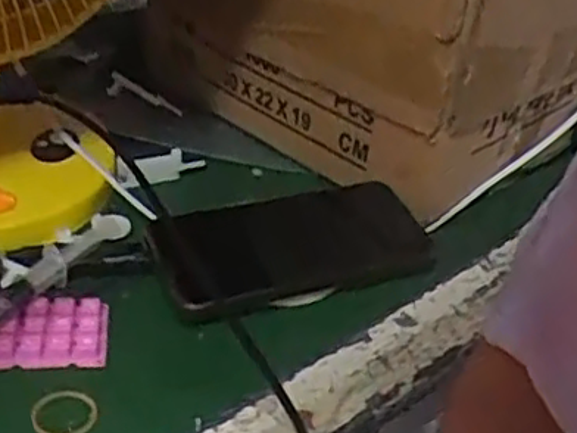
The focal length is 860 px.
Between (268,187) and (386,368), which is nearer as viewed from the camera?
(386,368)

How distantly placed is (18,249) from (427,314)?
9.45 inches

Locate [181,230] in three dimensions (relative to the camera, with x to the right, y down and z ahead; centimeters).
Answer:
(-6.4, 0.8, 51.2)

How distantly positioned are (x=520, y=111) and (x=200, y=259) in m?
0.250

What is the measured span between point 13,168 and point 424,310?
26.6 centimetres

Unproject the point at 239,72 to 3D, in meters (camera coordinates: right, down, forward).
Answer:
(-0.036, -0.106, 0.635)

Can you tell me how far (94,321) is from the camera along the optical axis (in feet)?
1.490

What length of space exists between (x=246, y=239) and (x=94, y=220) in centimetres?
9.4

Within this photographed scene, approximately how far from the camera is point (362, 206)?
564mm

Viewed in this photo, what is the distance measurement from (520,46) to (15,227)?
1.084 feet

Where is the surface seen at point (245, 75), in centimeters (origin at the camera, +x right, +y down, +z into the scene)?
(-3.2, -10.5, 64.0)

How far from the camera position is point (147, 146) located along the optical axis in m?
0.606

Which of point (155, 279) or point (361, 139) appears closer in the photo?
point (155, 279)

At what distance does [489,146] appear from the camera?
23.27 inches

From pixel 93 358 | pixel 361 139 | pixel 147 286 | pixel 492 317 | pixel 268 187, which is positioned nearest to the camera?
pixel 492 317

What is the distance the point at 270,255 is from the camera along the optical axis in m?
0.531

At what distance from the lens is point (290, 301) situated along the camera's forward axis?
493mm

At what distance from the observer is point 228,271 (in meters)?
0.515

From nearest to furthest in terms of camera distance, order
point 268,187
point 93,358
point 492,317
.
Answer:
point 492,317 < point 93,358 < point 268,187

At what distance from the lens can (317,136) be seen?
612mm

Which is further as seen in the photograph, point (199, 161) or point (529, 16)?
point (199, 161)

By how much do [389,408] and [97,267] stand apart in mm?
188

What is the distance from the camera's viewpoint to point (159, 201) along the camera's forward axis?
0.594 meters
